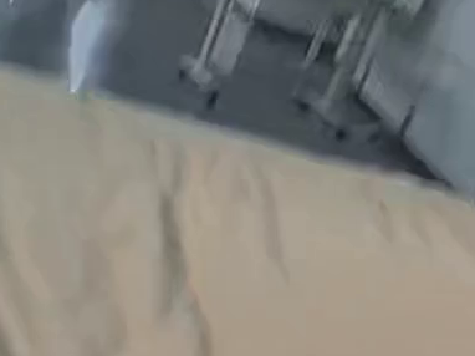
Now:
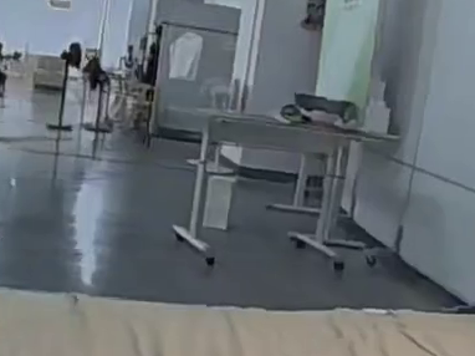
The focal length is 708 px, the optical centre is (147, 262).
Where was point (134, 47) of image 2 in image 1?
out of view
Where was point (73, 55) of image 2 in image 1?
out of view
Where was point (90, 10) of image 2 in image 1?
out of view
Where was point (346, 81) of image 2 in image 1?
out of view
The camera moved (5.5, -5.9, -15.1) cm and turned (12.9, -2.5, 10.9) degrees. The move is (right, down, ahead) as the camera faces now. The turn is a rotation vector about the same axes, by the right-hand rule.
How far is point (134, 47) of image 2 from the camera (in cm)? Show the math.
Match in image 1: out of view, so can't triangulate
Depth: about 760.5 cm
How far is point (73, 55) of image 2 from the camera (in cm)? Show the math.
Match in image 1: out of view, so can't triangulate
Depth: about 720.6 cm
